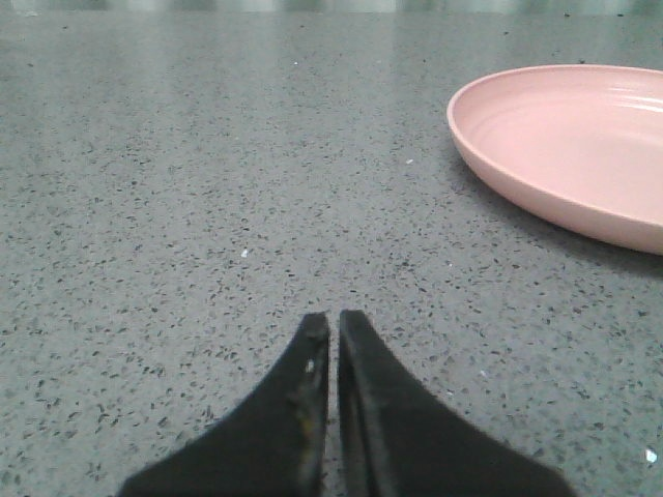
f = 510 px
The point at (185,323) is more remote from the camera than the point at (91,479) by 4.8 cm.
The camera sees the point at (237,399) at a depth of 15.8 cm.
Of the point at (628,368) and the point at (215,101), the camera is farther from the point at (215,101).
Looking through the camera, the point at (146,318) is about 18.7 cm away.
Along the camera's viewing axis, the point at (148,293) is 19.8 cm out.
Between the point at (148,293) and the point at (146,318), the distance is 1.4 cm.
